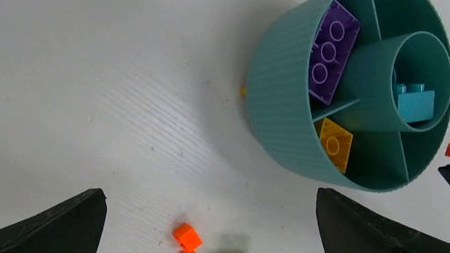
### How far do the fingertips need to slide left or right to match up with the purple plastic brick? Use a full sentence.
Measured left/right from the fingertips, the purple plastic brick sits 8.6 centimeters to the right.

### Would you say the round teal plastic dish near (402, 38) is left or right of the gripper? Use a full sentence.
Compared with the jaws, the round teal plastic dish is off to the right.

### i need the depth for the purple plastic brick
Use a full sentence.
The distance between the camera and the purple plastic brick comes out to 23.9 centimeters.

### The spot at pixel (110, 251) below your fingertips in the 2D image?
Yes.

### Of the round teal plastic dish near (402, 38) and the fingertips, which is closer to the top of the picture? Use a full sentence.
The round teal plastic dish near (402, 38) is nearer the top of the picture than the fingertips.

